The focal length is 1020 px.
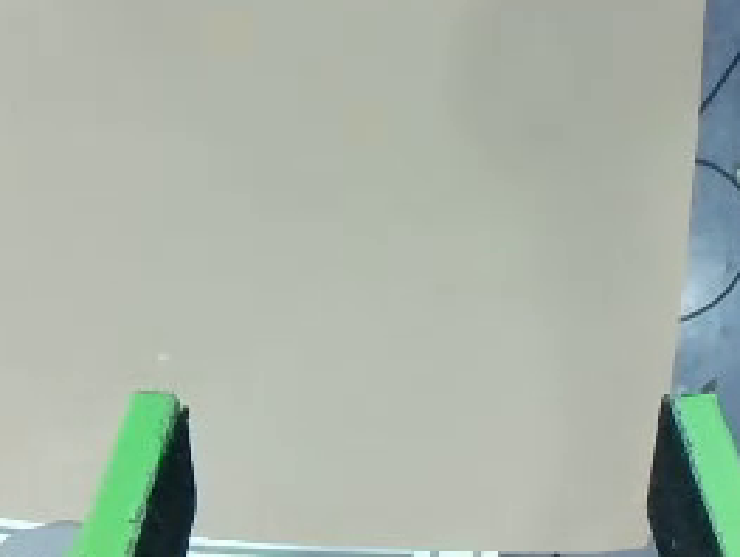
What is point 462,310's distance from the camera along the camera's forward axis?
1.728 ft

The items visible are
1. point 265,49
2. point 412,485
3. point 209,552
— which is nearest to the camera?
point 265,49

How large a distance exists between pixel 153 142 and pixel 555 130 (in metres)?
0.20

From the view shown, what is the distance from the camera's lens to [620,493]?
54.9 cm

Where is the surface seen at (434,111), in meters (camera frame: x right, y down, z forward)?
(0.032, -0.084, 0.506)

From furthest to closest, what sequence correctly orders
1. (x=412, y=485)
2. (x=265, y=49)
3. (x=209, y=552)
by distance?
(x=209, y=552) → (x=412, y=485) → (x=265, y=49)

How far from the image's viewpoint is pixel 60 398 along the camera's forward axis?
1.759 ft

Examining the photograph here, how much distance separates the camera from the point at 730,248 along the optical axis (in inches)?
56.71

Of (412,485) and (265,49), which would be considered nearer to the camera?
(265,49)

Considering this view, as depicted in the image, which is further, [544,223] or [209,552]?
[209,552]

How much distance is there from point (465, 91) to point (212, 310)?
0.17 metres

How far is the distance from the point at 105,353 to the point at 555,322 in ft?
0.78

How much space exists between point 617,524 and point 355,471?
15.0cm

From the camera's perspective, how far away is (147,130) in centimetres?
50.7

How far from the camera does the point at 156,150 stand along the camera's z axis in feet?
1.67

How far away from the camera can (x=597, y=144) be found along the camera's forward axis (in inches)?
20.07

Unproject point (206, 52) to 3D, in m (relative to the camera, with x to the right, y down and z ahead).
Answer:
(-0.082, -0.113, 0.499)

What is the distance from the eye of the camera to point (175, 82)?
1.648ft

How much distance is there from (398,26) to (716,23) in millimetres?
1023

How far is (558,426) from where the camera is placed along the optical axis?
0.54 meters

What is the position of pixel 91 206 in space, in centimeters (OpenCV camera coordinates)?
(-14.4, -3.5, 51.5)

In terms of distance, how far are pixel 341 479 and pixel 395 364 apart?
0.07 metres
